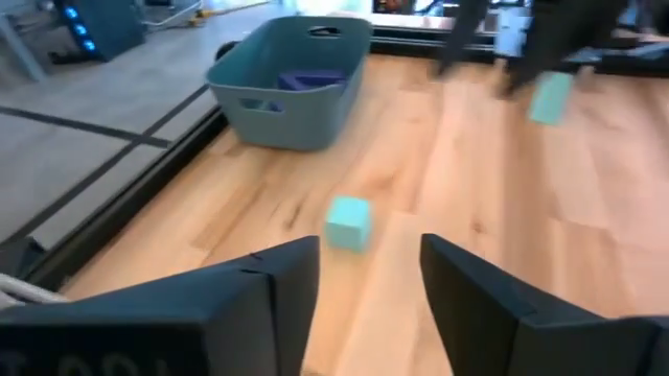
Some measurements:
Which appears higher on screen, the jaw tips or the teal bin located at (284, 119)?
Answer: the teal bin located at (284, 119)
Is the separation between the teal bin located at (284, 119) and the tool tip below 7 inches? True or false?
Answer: false
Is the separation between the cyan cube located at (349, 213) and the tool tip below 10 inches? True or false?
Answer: true
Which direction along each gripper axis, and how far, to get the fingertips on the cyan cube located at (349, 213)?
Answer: left: 0.1 inches, down: 2.0 inches, forward: 5.7 inches
